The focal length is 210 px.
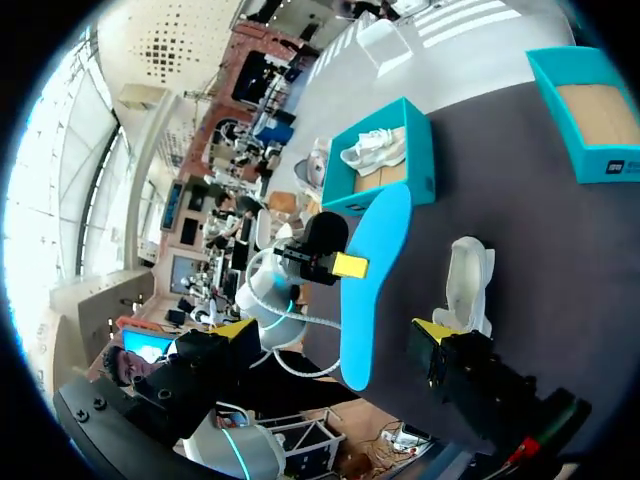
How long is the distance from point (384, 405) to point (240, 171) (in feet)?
18.214

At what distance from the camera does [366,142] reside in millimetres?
633

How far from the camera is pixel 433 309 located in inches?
18.70

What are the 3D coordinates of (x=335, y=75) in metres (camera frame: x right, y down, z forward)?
(0.011, -3.255, 3.057)

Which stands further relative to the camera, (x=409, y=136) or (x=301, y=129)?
(x=301, y=129)

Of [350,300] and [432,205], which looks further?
[432,205]

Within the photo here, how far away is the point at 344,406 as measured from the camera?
159.0 cm

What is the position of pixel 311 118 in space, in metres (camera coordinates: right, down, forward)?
(-0.445, -2.417, 3.463)

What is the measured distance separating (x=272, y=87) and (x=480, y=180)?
688.3 centimetres

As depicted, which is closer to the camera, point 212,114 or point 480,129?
point 480,129

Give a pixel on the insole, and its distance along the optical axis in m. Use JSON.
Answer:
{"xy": [375, 280], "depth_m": 0.214}

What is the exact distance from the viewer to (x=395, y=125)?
2.002 feet

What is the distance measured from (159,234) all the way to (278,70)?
21.604 feet

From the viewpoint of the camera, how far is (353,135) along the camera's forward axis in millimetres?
713

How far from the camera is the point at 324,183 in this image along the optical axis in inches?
29.27

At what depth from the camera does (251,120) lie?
5409mm

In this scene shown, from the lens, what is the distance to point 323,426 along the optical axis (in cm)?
161.0

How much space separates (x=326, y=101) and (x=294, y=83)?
11.572 ft
